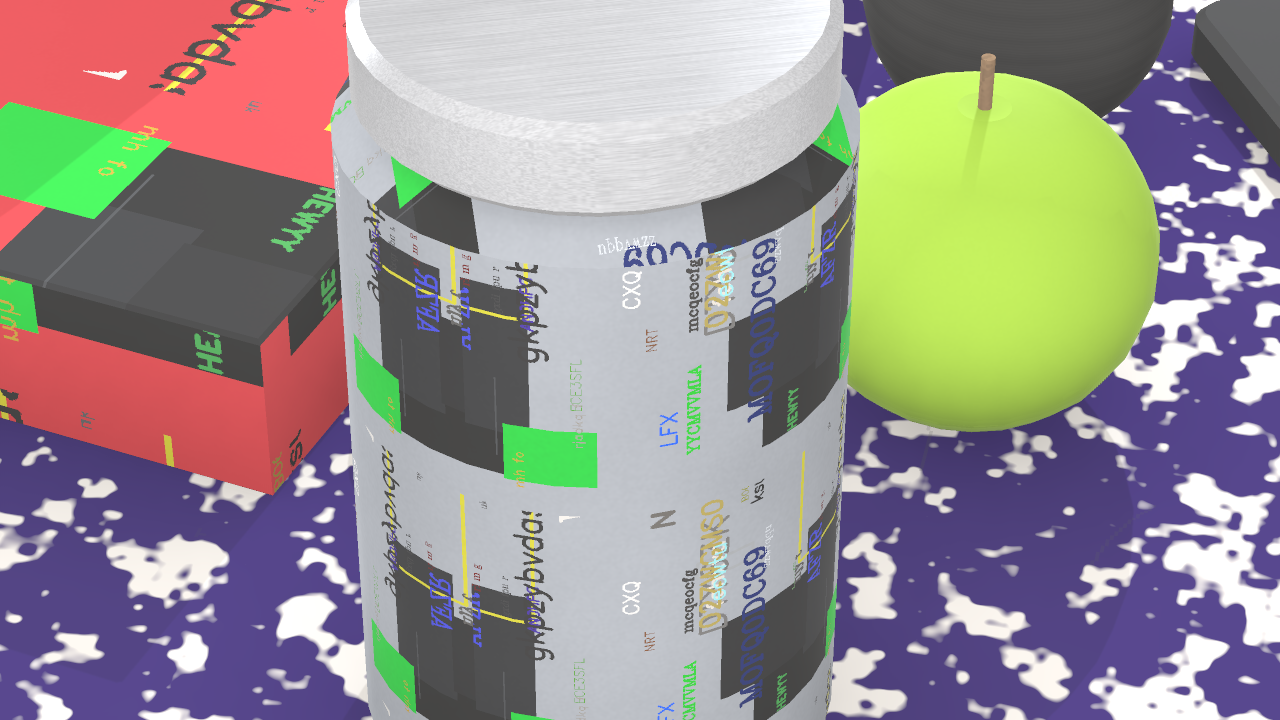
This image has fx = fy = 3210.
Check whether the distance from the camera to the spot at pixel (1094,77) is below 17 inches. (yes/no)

no

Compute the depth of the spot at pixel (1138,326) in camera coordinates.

22.4 inches

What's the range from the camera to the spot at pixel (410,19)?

17.5 inches

